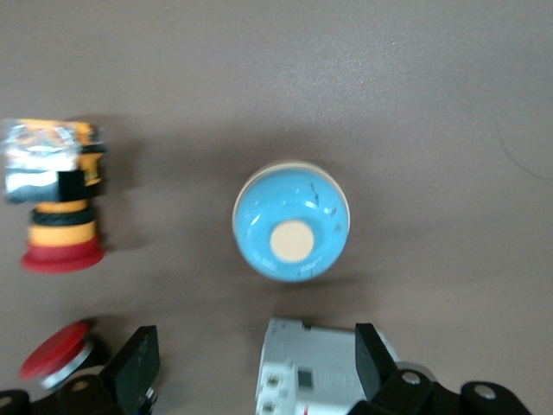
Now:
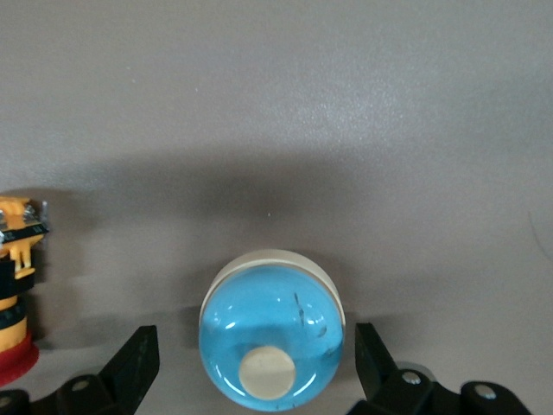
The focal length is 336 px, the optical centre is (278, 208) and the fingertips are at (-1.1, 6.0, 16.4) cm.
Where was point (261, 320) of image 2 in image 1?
[285, 202]
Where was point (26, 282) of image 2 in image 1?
[93, 190]
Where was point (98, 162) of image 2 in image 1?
[146, 91]
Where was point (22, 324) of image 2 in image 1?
[91, 225]
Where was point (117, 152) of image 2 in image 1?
[160, 82]
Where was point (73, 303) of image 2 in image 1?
[128, 211]
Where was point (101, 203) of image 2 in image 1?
[149, 125]
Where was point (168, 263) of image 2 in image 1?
[205, 175]
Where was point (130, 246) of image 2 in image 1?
[173, 162]
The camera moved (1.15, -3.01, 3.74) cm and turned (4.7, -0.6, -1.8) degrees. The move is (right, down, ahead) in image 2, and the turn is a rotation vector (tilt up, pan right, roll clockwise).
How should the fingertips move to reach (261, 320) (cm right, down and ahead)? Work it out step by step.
Same point in image 1: (285, 202)
Lens distortion: small
With the camera's turn undone = (285, 202) rotated by (-4.7, 0.6, 1.8) degrees = (288, 230)
Disparity in y = 230 - 320 = -90 px
Pixels from centre = 230 - 208 = 22 px
Depth = (focal length * move down - pixels from centre * move ahead) / disparity = (336 * (-3.01) - 22 * 3.74) / (-90) = (-1011.36 - 82.28) / (-90) = -1093.64 / (-90) = 12.2 cm
Right of the camera = (x - centre x) * depth / focal length = (261 - 278) * 12.2 / 336 = -0.6 cm
Down from the camera = (y - centre y) * depth / focal length = (320 - 208) * 12.2 / 336 = 4.1 cm
Offset = (right, down, depth) - fingertips = (-0.6, 4.1, 12.2) - (-1.1, 6.0, 16.4) = (0.5, -1.9, -4.2) cm
Would closing now pinch that exact spot? no
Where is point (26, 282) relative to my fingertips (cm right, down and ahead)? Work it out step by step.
Same point in image 1: (93, 190)
Lens distortion: small
With the camera's turn undone = (93, 190) rotated by (-4.7, 0.6, 1.8) degrees = (98, 212)
Disparity in x = 98 - 26 = 72 px
Pixels from centre = 98 - 278 = -180 px
Depth = (focal length * move right - pixels from centre * move ahead) / disparity = (336 * 1.15 - (-180) * 3.74) / 72 = (386.4 - (-673.2)) / 72 = 1059.6 / 72 = 14.7 cm
Right of the camera ≈ -11.2 cm
Down from the camera ≈ 3.3 cm
Offset = (right, down, depth) - fingertips = (-11.2, 3.3, 14.7) - (-1.1, 6.0, 16.4) = (-10.1, -2.7, -1.7) cm
Would closing now pinch that exact spot? no
